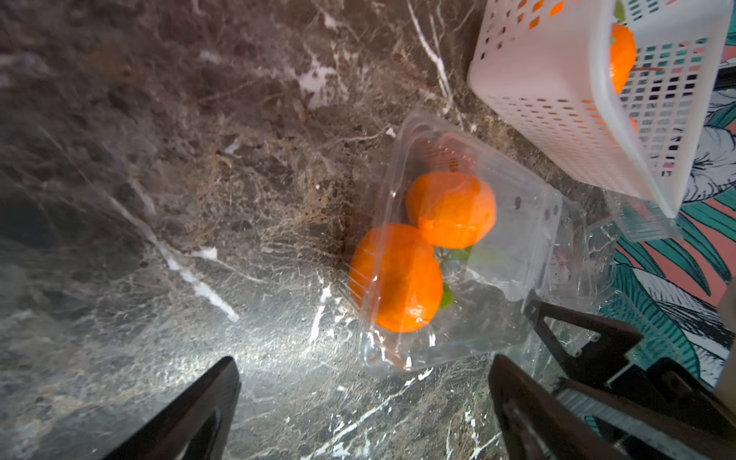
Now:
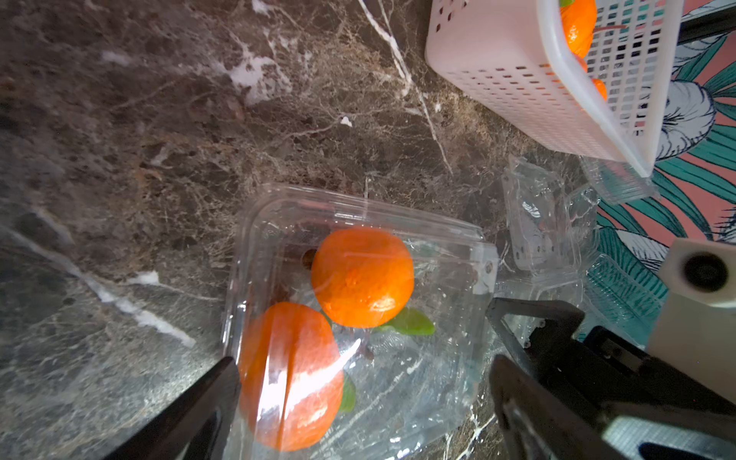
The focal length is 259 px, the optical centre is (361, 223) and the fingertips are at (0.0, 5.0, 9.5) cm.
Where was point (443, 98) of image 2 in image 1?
[479, 119]
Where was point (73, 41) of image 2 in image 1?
[179, 40]
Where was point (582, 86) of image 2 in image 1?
[621, 122]
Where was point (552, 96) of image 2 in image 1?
[588, 129]
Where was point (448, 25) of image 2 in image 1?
[495, 53]
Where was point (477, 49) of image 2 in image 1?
[521, 79]
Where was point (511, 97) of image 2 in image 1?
[547, 126]
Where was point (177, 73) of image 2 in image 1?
[256, 74]
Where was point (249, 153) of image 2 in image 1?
[305, 152]
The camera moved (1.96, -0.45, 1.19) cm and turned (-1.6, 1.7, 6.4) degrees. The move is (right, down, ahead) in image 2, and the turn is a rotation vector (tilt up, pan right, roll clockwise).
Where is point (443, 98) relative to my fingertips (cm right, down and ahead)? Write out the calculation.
Match in image 1: (479, 119)
Lens distortion: small
Without the rotation = (479, 119) rotated by (1.6, -1.7, -6.4) degrees = (459, 100)
Shift in x = 459 - 443 = 16 px
Pixels from centre = 459 - 361 = 98 px
Depth = (focal length * move right - pixels from centre * move ahead) / shift = (259 * 1.96 - 98 * 1.19) / 16 = (507.64 - 116.62) / 16 = 391.02 / 16 = 24.4 cm
Right of the camera: about 7.8 cm
Down from the camera: about -11.1 cm
From the fingertips = (right, down, depth) - fingertips = (7.8, -11.1, 24.4) - (0.0, 5.0, 9.5) = (7.8, -16.1, 14.9) cm
Would closing now pinch that exact spot? no
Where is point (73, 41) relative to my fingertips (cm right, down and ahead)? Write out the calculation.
Match in image 1: (179, 40)
Lens distortion: small
Without the rotation = (179, 40) rotated by (1.6, -1.7, -6.4) degrees = (143, 48)
Shift in x = 143 - 73 = 70 px
Pixels from centre = 143 - 361 = -218 px
Depth = (focal length * move right - pixels from centre * move ahead) / shift = (259 * 1.96 - (-218) * 1.19) / 70 = (507.64 - (-259.42)) / 70 = 767.06 / 70 = 11.0 cm
Right of the camera: about -12.3 cm
Down from the camera: about -7.3 cm
From the fingertips = (right, down, depth) - fingertips = (-12.3, -7.3, 11.0) - (0.0, 5.0, 9.5) = (-12.3, -12.3, 1.5) cm
Would closing now pinch that exact spot? no
